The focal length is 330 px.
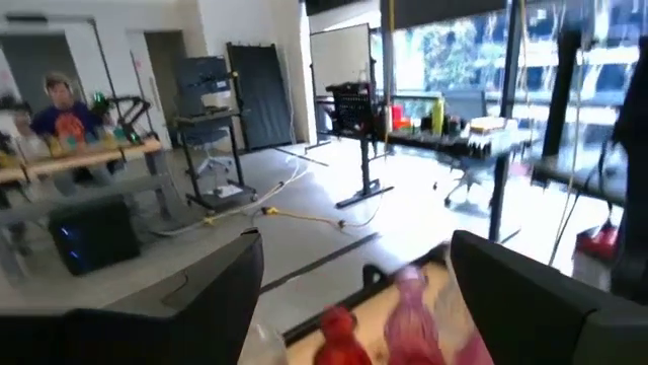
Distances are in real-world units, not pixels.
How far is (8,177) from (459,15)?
3.889m

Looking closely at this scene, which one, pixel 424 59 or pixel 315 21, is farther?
pixel 315 21

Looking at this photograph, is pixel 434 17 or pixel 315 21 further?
pixel 315 21

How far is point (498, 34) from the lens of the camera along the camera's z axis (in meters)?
2.990

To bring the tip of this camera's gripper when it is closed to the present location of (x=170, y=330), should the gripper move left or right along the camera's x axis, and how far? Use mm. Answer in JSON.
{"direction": "left", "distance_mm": 37}

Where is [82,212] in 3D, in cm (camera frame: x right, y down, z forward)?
(-175.9, 19.0, 233.3)

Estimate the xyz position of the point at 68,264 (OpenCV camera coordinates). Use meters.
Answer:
(-1.868, 0.564, 2.339)

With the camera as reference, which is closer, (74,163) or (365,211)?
(74,163)

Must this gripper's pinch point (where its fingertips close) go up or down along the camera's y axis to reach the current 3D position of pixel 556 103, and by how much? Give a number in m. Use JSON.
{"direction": "up", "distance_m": 0.276}

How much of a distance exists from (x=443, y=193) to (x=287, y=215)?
1.569 metres

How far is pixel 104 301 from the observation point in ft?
6.905

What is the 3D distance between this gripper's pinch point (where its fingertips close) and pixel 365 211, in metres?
2.988

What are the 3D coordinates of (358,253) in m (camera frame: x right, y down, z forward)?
(0.237, 0.504, 2.432)

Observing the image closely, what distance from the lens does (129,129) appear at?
114.43 inches

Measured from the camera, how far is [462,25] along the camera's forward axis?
3168 millimetres

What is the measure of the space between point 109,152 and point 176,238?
873 mm

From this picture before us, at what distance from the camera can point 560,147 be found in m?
1.056

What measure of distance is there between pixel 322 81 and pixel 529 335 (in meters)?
4.673

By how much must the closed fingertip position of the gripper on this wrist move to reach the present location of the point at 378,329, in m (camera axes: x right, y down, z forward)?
(0.092, 0.266, 0.540)

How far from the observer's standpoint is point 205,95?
122.18 inches

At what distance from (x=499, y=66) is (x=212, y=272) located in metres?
3.614

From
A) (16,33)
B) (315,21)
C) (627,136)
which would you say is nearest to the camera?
(627,136)

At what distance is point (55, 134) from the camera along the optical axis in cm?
263.5

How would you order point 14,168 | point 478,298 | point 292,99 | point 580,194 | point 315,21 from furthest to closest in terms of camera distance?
point 292,99 → point 315,21 → point 14,168 → point 580,194 → point 478,298

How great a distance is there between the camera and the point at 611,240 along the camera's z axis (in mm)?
1611

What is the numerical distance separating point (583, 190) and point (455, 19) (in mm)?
2904

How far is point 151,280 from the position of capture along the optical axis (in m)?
2.300
